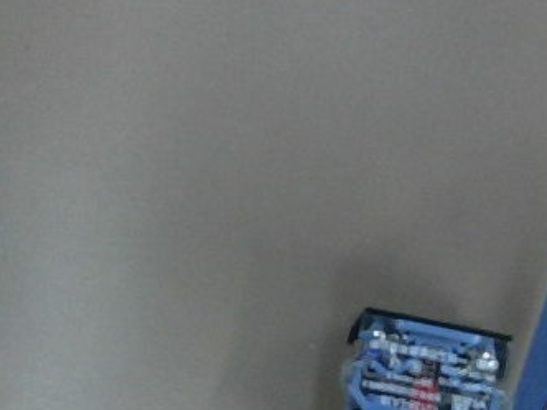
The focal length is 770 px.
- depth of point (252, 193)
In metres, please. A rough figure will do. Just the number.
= 0.20
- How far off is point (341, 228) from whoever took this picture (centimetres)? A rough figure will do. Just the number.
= 20
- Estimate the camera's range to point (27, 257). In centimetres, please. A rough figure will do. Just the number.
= 21
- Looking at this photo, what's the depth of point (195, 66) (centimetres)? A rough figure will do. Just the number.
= 21
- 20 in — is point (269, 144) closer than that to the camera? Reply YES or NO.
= YES
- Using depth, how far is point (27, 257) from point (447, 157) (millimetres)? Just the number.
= 113
